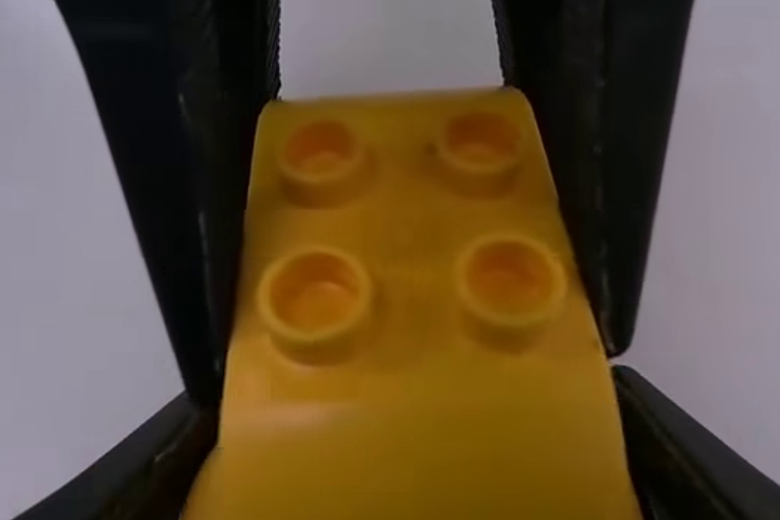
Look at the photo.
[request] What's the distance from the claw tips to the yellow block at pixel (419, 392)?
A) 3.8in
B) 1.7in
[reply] B
